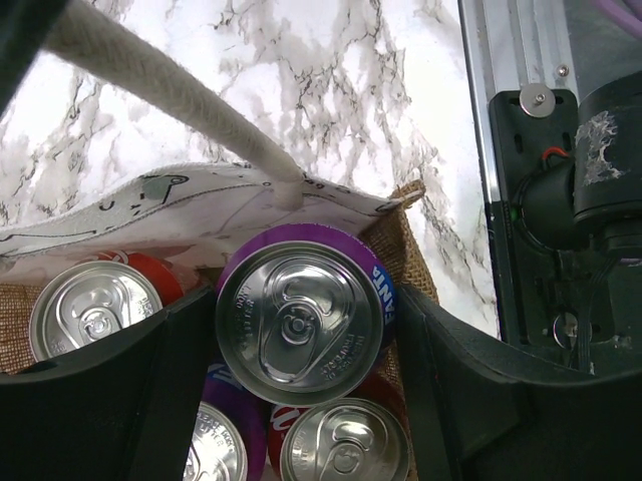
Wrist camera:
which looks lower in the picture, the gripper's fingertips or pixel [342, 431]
Pixel [342, 431]
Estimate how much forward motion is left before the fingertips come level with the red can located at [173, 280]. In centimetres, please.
~2.2 centimetres
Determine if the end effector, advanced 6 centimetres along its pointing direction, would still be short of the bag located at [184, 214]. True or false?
False
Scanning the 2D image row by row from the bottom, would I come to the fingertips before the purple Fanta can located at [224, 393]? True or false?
False
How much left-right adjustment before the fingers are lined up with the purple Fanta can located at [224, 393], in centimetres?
Left 3.6 centimetres
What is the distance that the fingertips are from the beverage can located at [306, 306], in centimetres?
~2.1 centimetres
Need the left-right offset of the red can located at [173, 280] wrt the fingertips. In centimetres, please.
Left 6.2 centimetres
